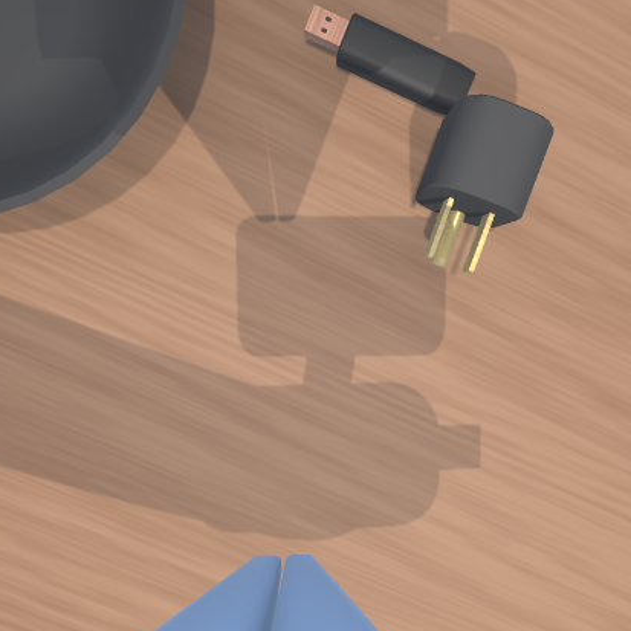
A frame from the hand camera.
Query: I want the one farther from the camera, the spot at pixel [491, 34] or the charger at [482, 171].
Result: the spot at pixel [491, 34]
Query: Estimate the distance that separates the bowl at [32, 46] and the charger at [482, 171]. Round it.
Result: 14 centimetres
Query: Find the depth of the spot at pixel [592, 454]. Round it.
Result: 17 centimetres
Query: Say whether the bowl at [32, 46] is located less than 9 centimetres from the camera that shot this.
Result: no
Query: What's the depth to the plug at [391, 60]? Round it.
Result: 16 centimetres
